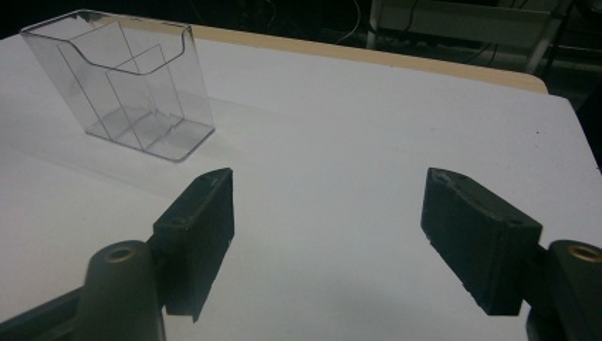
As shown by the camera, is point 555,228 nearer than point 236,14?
Yes

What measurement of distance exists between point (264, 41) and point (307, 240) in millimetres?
410

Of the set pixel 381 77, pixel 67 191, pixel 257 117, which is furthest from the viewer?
pixel 381 77

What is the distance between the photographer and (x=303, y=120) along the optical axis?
32.4 centimetres

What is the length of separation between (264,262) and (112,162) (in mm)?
178

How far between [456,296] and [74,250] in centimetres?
25.7

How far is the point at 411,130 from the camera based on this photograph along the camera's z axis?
308 mm

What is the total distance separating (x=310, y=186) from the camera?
256 millimetres

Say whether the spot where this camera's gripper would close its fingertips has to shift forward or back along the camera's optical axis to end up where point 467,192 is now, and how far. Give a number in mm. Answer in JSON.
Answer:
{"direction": "back", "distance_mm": 30}

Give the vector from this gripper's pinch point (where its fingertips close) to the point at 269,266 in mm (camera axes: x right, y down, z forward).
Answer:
(-30, 58, 93)

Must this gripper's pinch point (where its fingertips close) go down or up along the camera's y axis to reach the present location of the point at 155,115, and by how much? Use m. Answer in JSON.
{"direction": "up", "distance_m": 0.049}

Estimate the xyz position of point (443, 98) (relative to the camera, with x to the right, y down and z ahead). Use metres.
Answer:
(0.162, -0.081, 0.349)

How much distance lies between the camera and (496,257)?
2.74 inches

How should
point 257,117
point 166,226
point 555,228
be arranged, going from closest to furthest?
point 166,226 → point 555,228 → point 257,117

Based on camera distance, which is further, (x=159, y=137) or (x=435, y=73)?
(x=435, y=73)

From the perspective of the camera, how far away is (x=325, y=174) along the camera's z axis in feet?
0.874

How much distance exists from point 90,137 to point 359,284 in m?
0.293

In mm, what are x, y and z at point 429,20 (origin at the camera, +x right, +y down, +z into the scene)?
(601, -696, 1430)

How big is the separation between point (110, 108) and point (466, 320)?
1.003 ft

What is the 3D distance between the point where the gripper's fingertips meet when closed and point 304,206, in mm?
130

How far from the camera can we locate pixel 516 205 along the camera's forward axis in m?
0.239

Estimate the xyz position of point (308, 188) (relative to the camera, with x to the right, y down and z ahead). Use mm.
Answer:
(7, 15, 255)

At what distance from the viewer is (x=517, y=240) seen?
6.7cm

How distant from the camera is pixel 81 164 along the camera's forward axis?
280 mm

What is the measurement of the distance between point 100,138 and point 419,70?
407 mm

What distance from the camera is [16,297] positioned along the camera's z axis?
0.192 metres

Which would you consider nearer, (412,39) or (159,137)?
(159,137)
